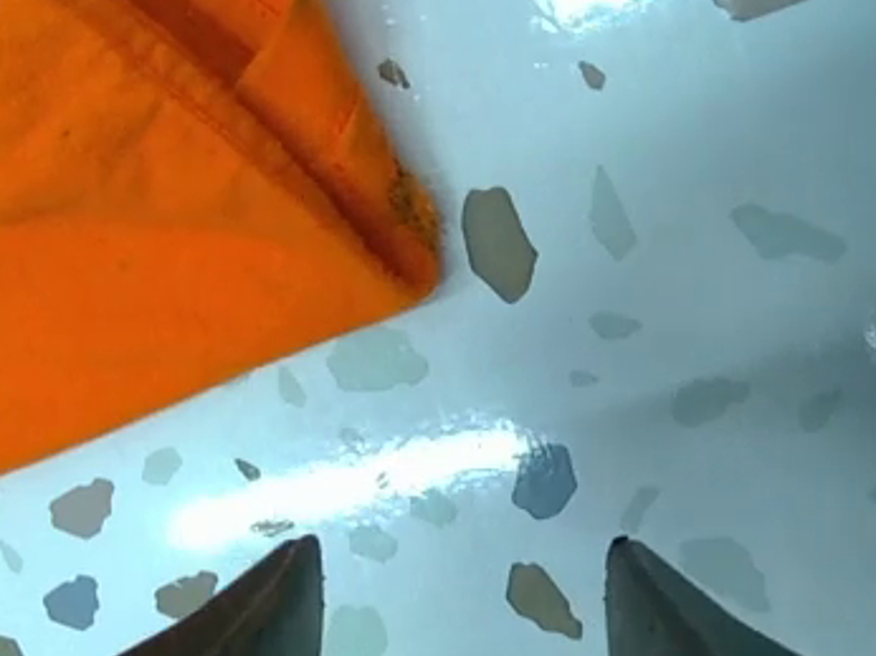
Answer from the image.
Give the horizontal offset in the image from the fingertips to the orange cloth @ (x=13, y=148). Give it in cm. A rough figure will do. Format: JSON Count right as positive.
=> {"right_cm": -8}
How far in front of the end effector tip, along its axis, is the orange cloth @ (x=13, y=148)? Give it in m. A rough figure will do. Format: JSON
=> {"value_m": 0.07}
